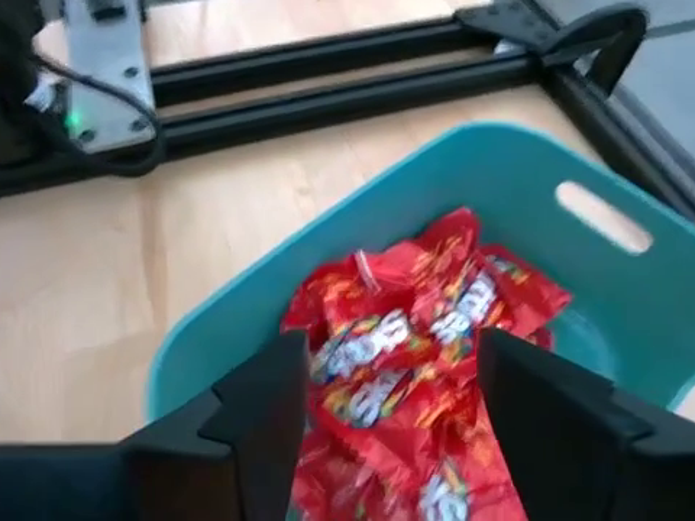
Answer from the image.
Q1. How far off is the spot at pixel (x=257, y=119) from whoever took this picture? Tell me briefly.
A1. It's 31.0 centimetres away.

Q2. How far off is the spot at pixel (x=58, y=410) from whoever took this picture? Tell me briefly.
A2. It's 22.3 centimetres away.

Q3. How far off is the spot at pixel (x=506, y=106) from whoever took this picture? Tell me briefly.
A3. It's 34.7 centimetres away.

Q4. How far off is the spot at pixel (x=36, y=256) from whoever took this picture? Tell me briefly.
A4. It's 27.0 centimetres away.

Q5. How far off is the spot at pixel (x=15, y=107) from whoever took this picture? Tell me briefly.
A5. It's 25.4 centimetres away.

Q6. How far off is the spot at pixel (x=561, y=439) from whoever took this picture? Tell me briefly.
A6. It's 7.3 centimetres away.

Q7. distance camera the spot at pixel (x=138, y=165)
Tell me briefly.
A7. Looks like 29.0 centimetres.

